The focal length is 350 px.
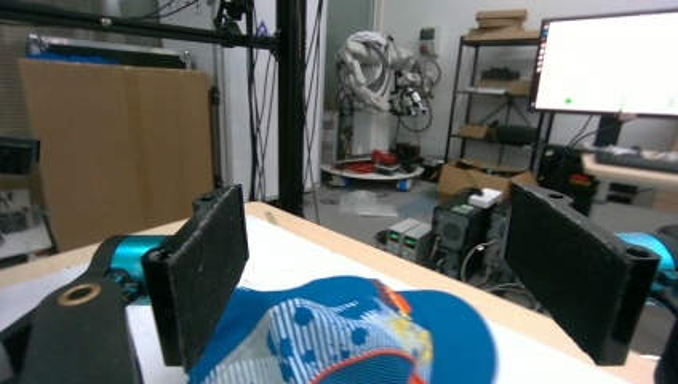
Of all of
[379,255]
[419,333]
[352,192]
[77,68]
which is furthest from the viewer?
[352,192]

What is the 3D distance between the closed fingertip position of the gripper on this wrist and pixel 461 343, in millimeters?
242

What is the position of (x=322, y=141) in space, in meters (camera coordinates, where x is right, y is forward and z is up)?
(-0.145, 3.023, 0.431)

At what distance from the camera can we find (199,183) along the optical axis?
77.27 inches

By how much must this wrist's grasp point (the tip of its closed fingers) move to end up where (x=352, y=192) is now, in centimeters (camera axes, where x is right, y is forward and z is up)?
(9.8, 262.7, -0.5)

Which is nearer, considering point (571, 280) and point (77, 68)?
point (571, 280)

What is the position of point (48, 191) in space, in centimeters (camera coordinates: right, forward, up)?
(-128.4, 152.6, 0.0)

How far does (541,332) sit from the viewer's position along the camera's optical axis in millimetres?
360

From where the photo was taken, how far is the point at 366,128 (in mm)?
3122

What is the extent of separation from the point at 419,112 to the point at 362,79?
0.63m

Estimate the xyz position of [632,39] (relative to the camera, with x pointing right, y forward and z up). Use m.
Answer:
(1.073, 1.264, 0.556)

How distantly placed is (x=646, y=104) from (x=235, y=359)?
1665mm

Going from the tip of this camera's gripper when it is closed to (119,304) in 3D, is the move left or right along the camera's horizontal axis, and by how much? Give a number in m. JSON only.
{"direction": "left", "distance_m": 0.043}

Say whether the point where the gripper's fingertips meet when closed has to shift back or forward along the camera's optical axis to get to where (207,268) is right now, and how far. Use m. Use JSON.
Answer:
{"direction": "back", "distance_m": 0.038}

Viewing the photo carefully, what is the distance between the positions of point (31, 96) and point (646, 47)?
93.35 inches

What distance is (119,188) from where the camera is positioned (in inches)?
66.53

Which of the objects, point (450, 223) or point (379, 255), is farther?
point (450, 223)

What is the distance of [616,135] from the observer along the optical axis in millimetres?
1414

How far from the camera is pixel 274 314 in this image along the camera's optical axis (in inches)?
7.75

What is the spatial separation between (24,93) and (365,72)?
221.2cm

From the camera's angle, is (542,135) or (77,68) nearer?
(77,68)

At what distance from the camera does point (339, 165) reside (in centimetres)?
304.3

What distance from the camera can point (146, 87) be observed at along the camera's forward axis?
1.66 m

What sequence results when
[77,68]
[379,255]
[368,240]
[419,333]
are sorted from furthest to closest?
1. [368,240]
2. [77,68]
3. [379,255]
4. [419,333]

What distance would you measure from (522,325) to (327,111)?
2902mm

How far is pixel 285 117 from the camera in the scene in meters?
1.40

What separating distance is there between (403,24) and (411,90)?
0.88m
